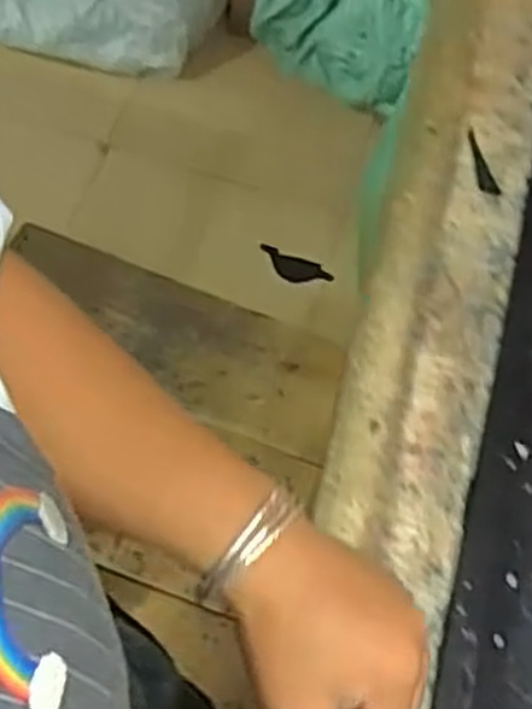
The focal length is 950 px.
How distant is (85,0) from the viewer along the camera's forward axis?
1748mm

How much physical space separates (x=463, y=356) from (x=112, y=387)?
25.9cm

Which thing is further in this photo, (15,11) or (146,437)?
(15,11)

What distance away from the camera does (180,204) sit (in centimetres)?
181.1

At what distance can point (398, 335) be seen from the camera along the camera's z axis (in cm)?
56.4

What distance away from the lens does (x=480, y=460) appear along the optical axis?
0.56 meters

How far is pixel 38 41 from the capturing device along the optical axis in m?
1.79

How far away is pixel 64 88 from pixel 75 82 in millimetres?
23

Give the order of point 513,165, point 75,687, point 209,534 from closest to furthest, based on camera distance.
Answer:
1. point 75,687
2. point 209,534
3. point 513,165

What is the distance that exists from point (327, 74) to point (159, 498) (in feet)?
4.44

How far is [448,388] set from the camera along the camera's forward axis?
57.7 centimetres

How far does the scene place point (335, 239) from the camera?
1.74m

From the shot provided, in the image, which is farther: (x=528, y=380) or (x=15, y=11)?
(x=15, y=11)

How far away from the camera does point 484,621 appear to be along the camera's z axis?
0.51 m

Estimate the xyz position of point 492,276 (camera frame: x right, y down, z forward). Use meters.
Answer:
(0.150, -0.051, 0.619)

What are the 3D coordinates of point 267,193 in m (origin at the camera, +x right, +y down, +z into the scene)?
(0.005, -0.295, 1.768)

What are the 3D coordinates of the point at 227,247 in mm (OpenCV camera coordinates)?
(-69, -199, 1806)

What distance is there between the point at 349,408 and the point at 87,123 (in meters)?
1.41

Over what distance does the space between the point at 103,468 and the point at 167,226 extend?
1449 mm

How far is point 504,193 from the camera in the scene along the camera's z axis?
652 millimetres

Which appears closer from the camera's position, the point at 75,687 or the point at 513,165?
the point at 75,687

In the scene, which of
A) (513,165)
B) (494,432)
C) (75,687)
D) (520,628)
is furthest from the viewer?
(513,165)

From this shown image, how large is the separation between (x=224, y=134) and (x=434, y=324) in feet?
4.10
